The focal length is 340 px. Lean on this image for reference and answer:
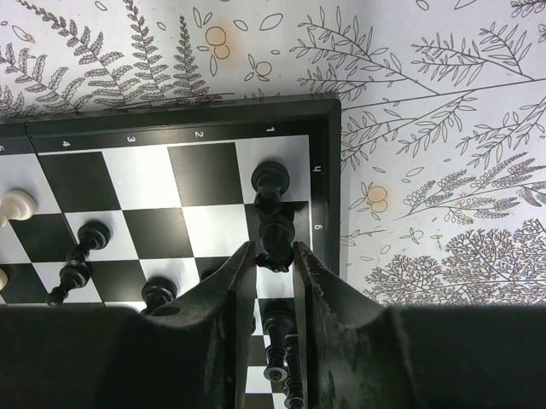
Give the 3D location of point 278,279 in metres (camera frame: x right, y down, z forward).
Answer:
(0.001, 0.040, 0.187)

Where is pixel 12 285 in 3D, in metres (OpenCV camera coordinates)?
(-0.159, 0.047, 0.199)

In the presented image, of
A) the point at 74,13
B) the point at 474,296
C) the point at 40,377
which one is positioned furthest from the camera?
the point at 474,296

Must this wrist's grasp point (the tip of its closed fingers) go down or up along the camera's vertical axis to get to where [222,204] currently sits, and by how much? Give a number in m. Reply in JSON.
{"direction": "up", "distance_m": 0.021}

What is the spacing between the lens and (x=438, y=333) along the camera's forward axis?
32 mm

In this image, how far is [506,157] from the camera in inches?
6.45

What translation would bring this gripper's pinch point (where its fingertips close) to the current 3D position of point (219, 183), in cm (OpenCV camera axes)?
(-2.5, -3.1, 1.0)

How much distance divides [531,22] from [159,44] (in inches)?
6.15

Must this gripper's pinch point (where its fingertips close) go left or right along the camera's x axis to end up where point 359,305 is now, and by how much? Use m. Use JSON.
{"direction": "right", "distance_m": 0.022}

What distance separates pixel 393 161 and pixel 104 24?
0.481ft

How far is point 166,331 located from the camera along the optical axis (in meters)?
0.042

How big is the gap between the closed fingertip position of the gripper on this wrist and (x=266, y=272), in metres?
0.040

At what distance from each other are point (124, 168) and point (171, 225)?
3.6 cm

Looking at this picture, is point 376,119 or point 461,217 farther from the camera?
point 461,217

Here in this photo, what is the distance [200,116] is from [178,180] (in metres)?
0.033

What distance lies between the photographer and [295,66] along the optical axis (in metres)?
0.148

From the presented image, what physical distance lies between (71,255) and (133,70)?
0.092m

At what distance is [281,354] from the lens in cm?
17.4

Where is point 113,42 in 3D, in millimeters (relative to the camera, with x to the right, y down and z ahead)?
(-72, -73, 146)

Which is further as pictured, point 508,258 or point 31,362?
point 508,258

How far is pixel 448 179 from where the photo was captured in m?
0.171

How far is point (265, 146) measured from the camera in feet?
0.489

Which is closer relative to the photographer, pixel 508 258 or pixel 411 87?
pixel 411 87

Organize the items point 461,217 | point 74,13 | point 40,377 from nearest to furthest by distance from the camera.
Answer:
point 40,377 < point 74,13 < point 461,217

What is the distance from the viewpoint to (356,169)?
0.560ft

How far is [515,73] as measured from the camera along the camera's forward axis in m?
0.145

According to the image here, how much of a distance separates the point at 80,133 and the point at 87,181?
25 millimetres
